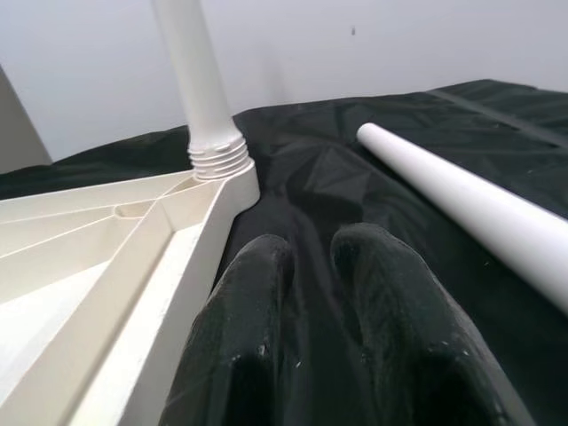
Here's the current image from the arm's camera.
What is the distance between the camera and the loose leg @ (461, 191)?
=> Approximately 19.9 centimetres
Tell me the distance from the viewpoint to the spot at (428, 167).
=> Approximately 23.5 centimetres
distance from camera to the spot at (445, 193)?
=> Approximately 21.0 centimetres
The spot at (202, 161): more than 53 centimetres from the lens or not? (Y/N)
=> N
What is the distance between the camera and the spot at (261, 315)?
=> Approximately 6.1 centimetres
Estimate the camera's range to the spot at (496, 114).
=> Approximately 37.4 centimetres
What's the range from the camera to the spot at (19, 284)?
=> Approximately 22.7 centimetres
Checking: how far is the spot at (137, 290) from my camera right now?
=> Approximately 21.6 centimetres
